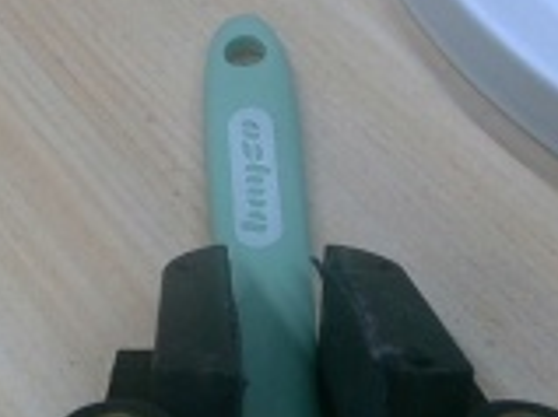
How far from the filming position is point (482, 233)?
123 millimetres

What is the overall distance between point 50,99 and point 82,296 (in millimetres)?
38

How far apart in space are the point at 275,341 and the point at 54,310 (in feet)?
0.142

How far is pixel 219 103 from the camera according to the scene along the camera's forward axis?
12.6 cm

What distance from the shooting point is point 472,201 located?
12.5 centimetres

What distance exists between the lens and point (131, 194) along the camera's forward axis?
0.126 m

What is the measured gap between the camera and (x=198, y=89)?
13.5 centimetres

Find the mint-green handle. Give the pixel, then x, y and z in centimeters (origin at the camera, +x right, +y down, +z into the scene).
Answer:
[250,159], at (-0.4, -0.6, 10.2)

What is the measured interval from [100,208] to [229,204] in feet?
0.116

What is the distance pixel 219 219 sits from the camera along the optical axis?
97 mm

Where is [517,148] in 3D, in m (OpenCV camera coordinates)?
(0.039, -0.009, 0.129)

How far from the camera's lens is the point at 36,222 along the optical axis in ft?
0.404

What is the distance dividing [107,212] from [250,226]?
0.122 feet

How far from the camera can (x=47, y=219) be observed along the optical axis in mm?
124

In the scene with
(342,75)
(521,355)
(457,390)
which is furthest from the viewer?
(342,75)

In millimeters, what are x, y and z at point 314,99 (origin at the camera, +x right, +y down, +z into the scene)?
(6, -18, 134)

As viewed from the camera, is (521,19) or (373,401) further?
(521,19)

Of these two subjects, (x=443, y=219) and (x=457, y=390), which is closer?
(x=457, y=390)
